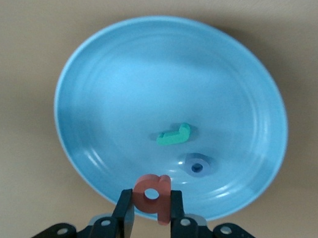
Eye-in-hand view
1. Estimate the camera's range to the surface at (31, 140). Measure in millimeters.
269 millimeters
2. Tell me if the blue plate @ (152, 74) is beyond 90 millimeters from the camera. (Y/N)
Y
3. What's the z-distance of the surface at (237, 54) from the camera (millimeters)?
165 millimeters
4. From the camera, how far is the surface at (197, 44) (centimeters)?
17.5 centimeters
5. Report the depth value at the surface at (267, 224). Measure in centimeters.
25.3 centimeters
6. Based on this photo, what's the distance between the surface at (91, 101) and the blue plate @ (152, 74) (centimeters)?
6.4 centimeters
